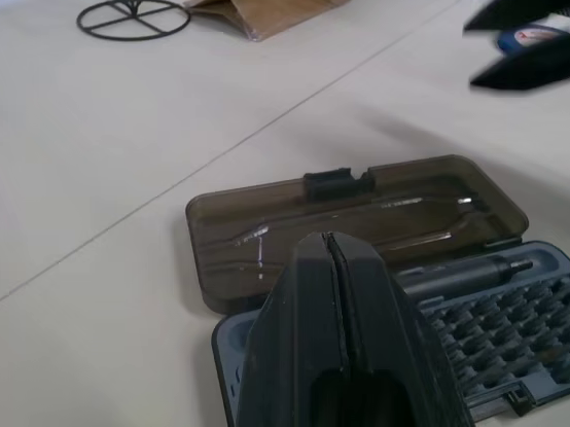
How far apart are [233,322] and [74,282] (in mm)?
97

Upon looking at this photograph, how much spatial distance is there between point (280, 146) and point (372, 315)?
0.268 meters

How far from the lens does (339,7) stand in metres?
0.566

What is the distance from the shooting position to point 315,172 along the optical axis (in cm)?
30.0

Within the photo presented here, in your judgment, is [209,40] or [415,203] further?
[209,40]

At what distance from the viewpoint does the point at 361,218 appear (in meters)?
0.260

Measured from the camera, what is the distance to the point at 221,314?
0.695 ft

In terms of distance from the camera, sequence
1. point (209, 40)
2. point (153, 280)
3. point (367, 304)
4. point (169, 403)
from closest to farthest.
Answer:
point (367, 304) < point (169, 403) < point (153, 280) < point (209, 40)

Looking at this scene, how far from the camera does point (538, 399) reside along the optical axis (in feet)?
0.577

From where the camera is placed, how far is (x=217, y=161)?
0.306 metres

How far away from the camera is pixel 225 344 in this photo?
7.32 inches

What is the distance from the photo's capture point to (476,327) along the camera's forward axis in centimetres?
19.9

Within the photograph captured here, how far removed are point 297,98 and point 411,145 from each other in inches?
4.58

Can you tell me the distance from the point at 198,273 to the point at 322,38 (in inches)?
14.52

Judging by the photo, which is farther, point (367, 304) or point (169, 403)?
point (169, 403)

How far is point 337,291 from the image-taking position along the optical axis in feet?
0.225

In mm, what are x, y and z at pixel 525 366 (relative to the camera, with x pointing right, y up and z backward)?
(112, -72, -185)

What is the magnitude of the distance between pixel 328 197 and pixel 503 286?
0.387ft

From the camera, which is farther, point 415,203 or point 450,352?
point 415,203

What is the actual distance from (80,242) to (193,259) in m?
0.071

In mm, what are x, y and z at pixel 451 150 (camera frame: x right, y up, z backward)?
(135, 51, -327)

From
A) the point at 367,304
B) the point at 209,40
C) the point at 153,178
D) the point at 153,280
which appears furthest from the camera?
the point at 209,40

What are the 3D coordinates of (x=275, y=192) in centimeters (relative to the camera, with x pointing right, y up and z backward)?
(-0.7, 1.4, -27.3)
